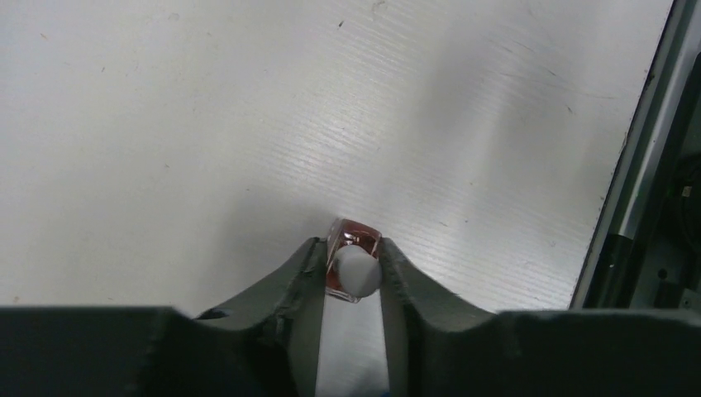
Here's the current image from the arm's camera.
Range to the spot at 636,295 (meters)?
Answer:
About 0.211 m.
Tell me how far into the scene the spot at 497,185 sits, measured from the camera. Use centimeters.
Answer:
About 20.6 cm.
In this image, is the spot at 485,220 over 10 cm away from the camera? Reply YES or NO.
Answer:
YES.
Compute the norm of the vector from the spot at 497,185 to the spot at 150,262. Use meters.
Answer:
About 0.191 m.
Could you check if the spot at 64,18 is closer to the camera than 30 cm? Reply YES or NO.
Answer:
YES.
